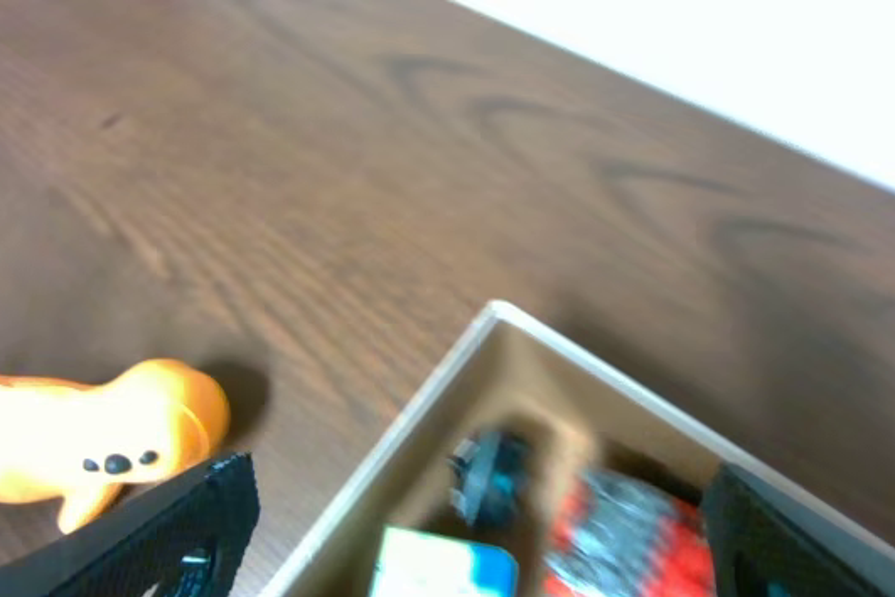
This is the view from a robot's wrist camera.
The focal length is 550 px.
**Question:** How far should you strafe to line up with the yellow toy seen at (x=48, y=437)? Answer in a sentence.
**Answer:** Measured sideways from the fingers, the position of the yellow toy seen at (x=48, y=437) is 207 millimeters left.

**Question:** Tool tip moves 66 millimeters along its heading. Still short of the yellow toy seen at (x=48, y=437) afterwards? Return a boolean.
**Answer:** true

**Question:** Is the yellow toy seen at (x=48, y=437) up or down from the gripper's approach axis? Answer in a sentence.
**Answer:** In gripper coordinates, the vertical direction toward the yellow toy seen at (x=48, y=437) is down.

